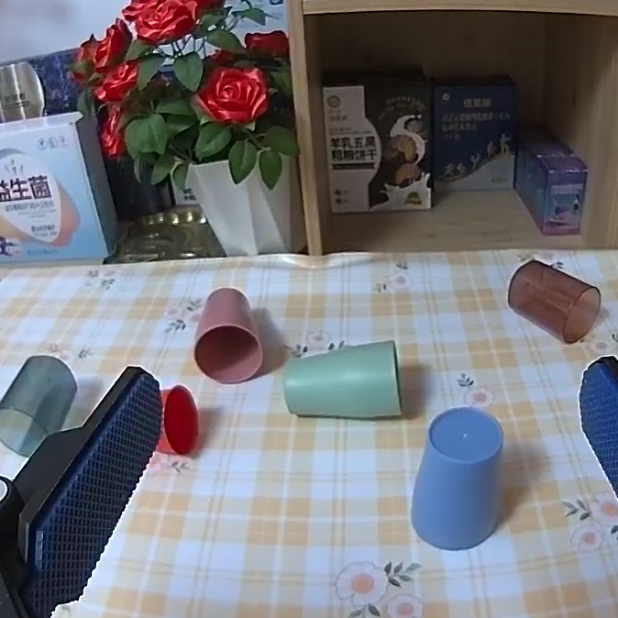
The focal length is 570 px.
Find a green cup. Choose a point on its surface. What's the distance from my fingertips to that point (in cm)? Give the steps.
Where the fingertips would meet: at (370, 381), depth ≈ 12.9 cm
Green cup: at (344, 379), depth ≈ 49.0 cm
Forward = object depth - fingertip depth = 49.0 - 12.9 = 36.1 cm
Right of the fingertips ≈ -2.0 cm
Down from the fingertips ≈ 10.0 cm
Total distance = sqrt(forward^2 + right^2 + down^2) = sqrt(36.1^2 + (-2.0)^2 + 10.0^2) = 37.5 cm
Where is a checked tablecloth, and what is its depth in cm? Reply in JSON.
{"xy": [284, 542], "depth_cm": 39.2}
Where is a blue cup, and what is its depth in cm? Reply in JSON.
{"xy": [458, 480], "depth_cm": 34.9}
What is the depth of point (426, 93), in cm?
87.4
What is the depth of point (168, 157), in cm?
69.4
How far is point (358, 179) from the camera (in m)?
0.935
